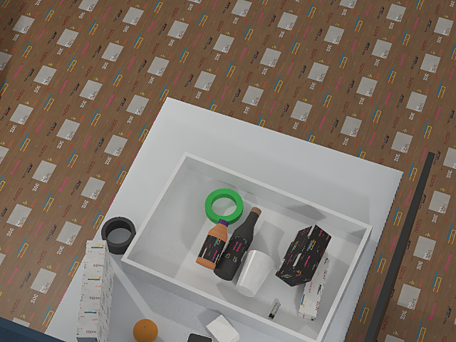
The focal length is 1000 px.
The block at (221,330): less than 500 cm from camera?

yes

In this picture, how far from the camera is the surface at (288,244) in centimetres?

289 cm

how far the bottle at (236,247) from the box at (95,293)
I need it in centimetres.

44 cm

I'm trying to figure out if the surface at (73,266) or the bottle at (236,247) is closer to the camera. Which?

the bottle at (236,247)

